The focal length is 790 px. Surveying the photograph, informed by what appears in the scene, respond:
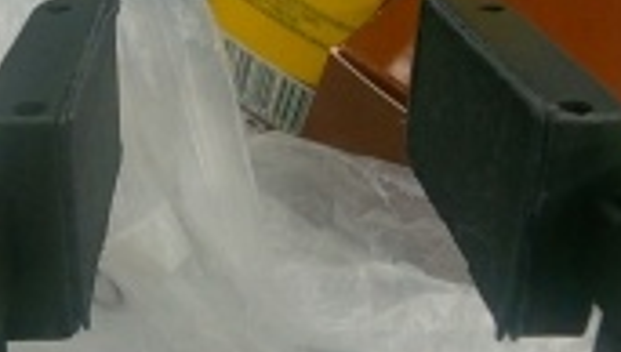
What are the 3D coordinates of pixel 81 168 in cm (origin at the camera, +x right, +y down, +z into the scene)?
(-2.3, -0.1, 7.7)

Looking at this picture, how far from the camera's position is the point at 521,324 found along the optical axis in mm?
92

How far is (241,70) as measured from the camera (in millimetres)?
182

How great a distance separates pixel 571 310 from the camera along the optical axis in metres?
0.092

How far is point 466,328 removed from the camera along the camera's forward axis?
0.540 ft

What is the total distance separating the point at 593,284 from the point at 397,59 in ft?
0.224

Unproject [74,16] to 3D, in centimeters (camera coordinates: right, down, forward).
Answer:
(-2.9, -1.9, 9.2)

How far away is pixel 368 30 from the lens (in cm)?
14.9

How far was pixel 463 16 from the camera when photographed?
10.1 centimetres

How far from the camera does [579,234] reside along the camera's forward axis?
0.286 ft

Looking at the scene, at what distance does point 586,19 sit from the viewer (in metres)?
0.166

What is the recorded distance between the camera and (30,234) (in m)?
0.073

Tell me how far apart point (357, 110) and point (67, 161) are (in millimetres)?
83

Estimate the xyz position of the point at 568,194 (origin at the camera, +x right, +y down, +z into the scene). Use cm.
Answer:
(2.6, 0.2, 8.5)
